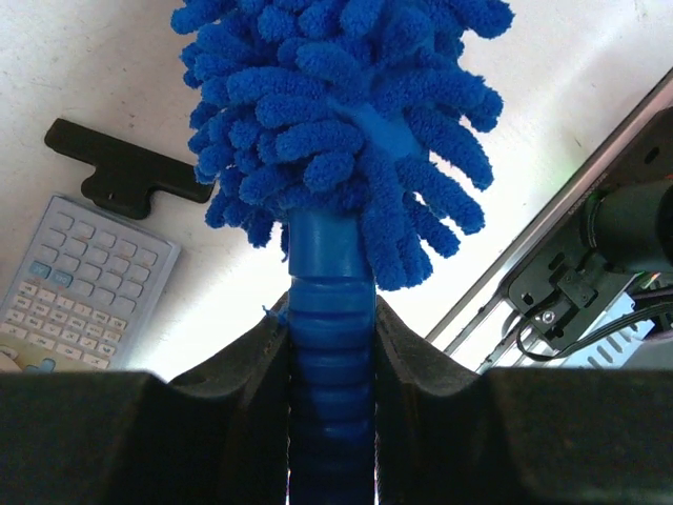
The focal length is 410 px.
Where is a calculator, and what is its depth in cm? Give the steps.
Pixel: (80, 300)
Endpoints: (18, 269), (142, 327)
Size in pixels = sqrt((142 - 18)^2 + (327 - 269)^2) = 137 px
Actual size: about 7.7 cm
Distance = focal length * actual size / size in pixels = 410 * 7.7 / 137 = 23.0 cm
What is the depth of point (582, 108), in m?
0.307
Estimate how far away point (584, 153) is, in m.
0.309
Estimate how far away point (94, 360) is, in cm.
24.7
